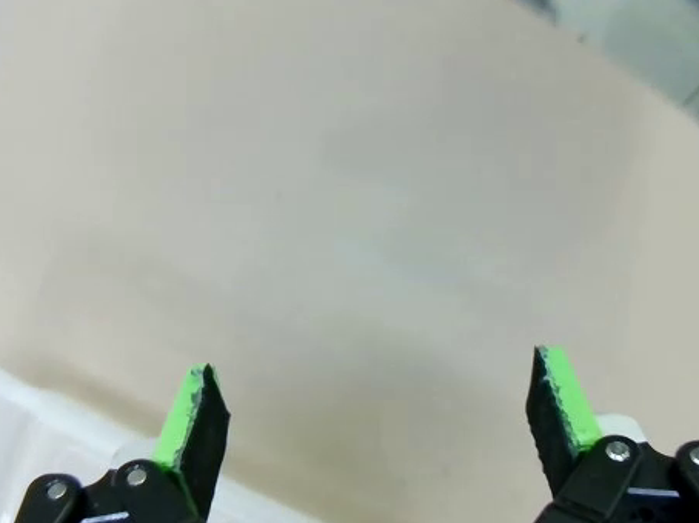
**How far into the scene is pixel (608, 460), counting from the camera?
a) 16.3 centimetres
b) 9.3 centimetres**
b

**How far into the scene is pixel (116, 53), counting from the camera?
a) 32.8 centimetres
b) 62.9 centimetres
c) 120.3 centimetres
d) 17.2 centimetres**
a

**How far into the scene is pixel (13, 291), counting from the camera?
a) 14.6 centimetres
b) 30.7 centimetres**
b

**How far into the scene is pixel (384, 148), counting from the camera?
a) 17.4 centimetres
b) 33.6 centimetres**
b

